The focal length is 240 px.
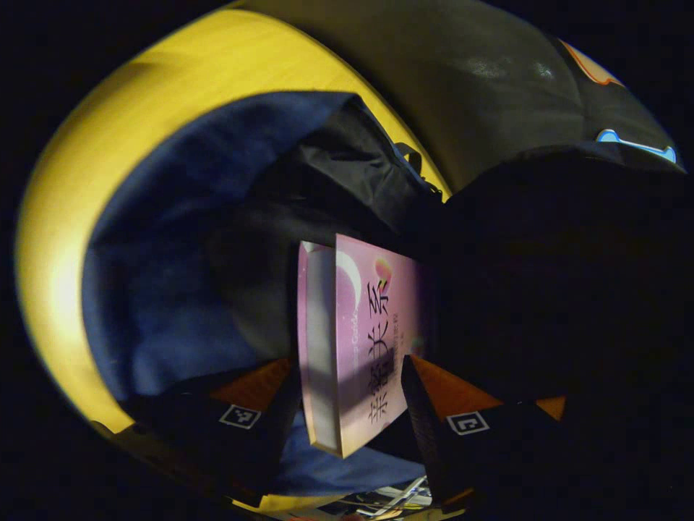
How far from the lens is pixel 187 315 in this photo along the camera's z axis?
0.082 m

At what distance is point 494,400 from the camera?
0.069 m

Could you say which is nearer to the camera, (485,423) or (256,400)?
(485,423)

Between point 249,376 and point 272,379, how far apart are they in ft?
0.039

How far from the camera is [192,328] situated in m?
0.082

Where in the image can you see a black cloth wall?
(490, 93)

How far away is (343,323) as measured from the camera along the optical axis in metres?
0.103

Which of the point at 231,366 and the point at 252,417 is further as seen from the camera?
the point at 231,366

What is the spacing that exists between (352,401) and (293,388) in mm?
32

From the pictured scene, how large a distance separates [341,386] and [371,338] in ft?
0.112

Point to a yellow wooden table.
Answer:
(115,123)

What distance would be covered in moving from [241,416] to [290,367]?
5.1 centimetres

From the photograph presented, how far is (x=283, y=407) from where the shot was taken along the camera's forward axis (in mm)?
82

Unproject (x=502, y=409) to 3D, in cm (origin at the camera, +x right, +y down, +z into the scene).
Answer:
(6.1, 6.7, 5.7)

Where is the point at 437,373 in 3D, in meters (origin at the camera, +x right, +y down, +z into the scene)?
(0.048, 0.069, 0.103)

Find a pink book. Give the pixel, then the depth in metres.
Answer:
(360,340), 0.111 metres

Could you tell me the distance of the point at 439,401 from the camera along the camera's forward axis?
0.077m

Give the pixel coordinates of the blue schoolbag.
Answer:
(150, 289)

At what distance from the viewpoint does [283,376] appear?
0.099 meters

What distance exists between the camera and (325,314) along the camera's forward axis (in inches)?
4.14

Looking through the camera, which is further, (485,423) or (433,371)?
(433,371)
